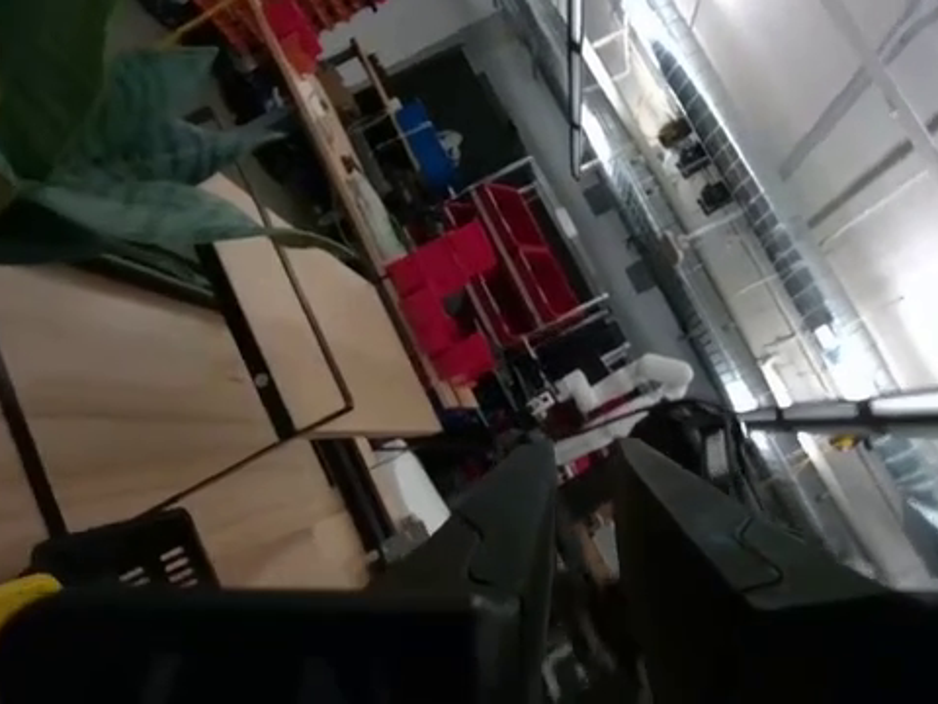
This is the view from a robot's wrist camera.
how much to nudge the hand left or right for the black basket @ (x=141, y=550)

9.8 inches left

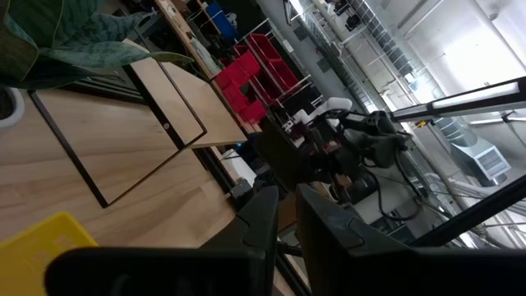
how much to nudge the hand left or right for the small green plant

7.3 inches left

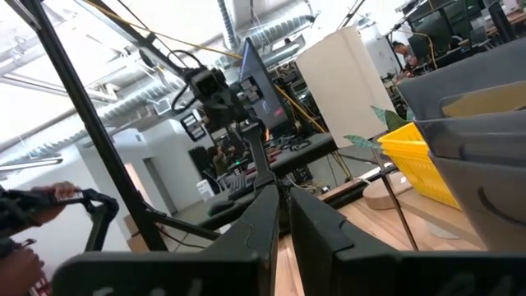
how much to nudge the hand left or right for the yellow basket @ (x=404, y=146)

4.8 inches right

